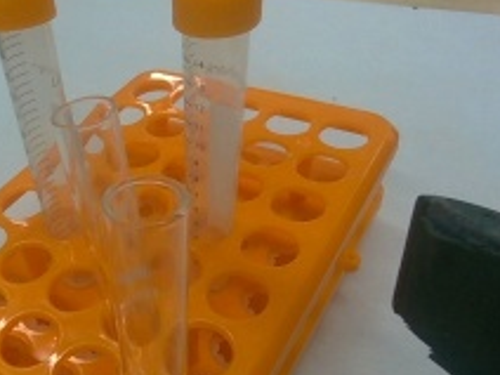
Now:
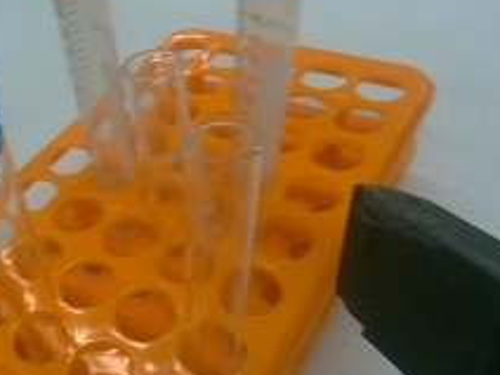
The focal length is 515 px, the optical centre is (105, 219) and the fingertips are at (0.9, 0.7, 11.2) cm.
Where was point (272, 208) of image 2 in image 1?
[229, 261]
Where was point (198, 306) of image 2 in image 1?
[138, 370]
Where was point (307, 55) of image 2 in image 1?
[272, 100]
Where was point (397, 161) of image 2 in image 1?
[360, 211]
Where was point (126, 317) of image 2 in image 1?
out of view
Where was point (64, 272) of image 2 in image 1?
[6, 326]
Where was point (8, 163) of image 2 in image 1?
out of view
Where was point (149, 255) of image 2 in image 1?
[96, 310]
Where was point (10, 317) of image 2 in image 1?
out of view
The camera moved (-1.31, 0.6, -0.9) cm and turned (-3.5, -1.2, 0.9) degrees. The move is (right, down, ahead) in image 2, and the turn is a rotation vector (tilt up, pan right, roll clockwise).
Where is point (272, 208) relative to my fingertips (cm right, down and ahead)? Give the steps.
Match in image 1: (229, 261)
Lens distortion: small
Without the rotation = (229, 261) rotated by (3.5, 1.2, -0.9) degrees = (240, 228)
Shift in x = 240 − 272 = -32 px
Pixels from centre = 240 − 105 = 135 px
Depth = (focal length × move right − pixels from centre × move ahead) ÷ shift = (515 × (-1.31) − 135 × (-0.9)) ÷ (-32) = (-674.65 − (-121.5)) ÷ (-32) = -553.15 ÷ (-32) = 17.3 cm
Right of the camera = (x − centre x) × depth ÷ focal length = (272 − 105) × 17.3 ÷ 515 = 5.6 cm
Down from the camera = (y − centre y) × depth ÷ focal length = (208 − 219) × 17.3 ÷ 515 = -0.4 cm
From the fingertips = (right, down, depth) − fingertips = (5.6, -0.4, 17.3) − (0.9, 0.7, 11.2) = (4.7, -1.1, 6.1) cm
Would closing now pinch that exact spot? no
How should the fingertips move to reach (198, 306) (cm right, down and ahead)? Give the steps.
Match in image 1: (138, 370)
Lens distortion: small
Without the rotation = (138, 370) rotated by (3.5, 1.2, -0.9) degrees = (150, 336)
Shift in x = 150 − 198 = -48 px
Pixels from centre = 150 − 105 = 45 px
Depth = (focal length × move right − pixels from centre × move ahead) ÷ shift = (515 × (-1.31) − 45 × (-0.9)) ÷ (-48) = (-674.65 − (-40.5)) ÷ (-48) = -634.15 ÷ (-48) = 13.2 cm
Right of the camera = (x − centre x) × depth ÷ focal length = (198 − 105) × 13.2 ÷ 515 = 2.4 cm
Down from the camera = (y − centre y) × depth ÷ focal length = (306 − 219) × 13.2 ÷ 515 = 2.2 cm
From the fingertips = (right, down, depth) − fingertips = (2.4, 2.2, 13.2) − (0.9, 0.7, 11.2) = (1.5, 1.5, 2.0) cm
Would closing now pinch that exact spot? no
